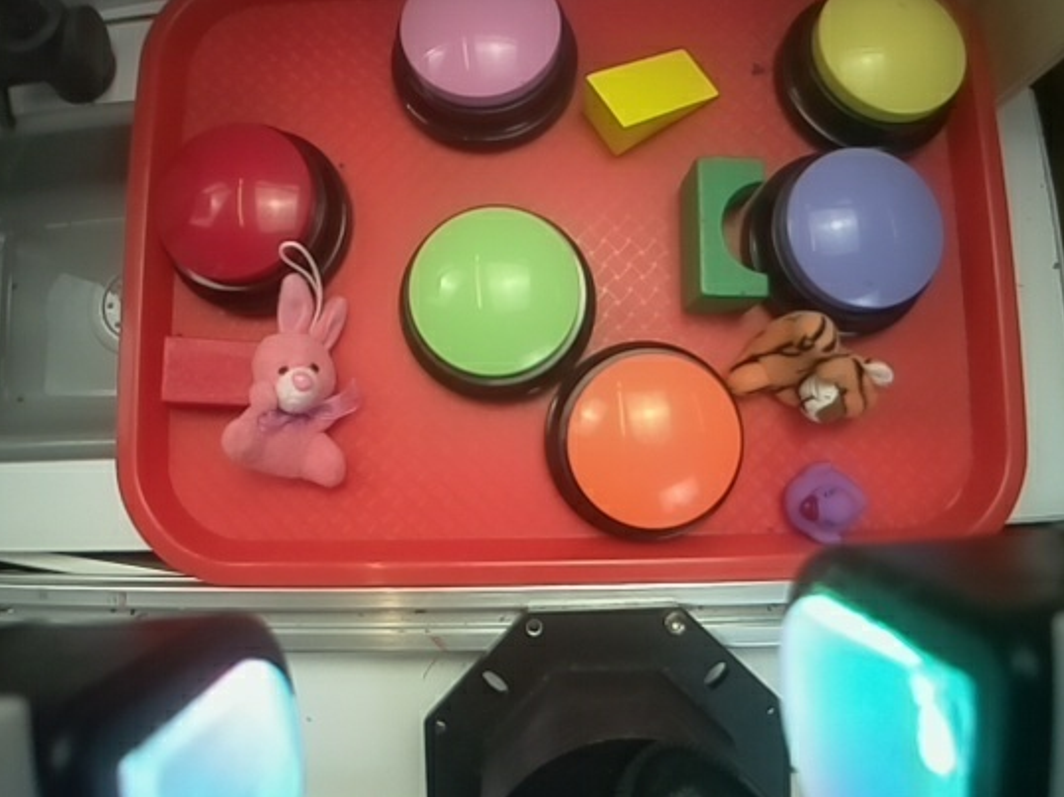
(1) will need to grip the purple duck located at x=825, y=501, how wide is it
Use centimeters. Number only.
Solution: 3.2
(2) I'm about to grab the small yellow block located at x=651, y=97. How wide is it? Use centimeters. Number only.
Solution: 3.3
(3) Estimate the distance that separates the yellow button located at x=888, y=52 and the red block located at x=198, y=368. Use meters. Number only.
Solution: 0.339
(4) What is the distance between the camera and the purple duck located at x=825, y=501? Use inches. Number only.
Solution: 11.2
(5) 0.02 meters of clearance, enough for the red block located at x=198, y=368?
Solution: no
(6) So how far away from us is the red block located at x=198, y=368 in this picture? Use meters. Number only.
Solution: 0.290
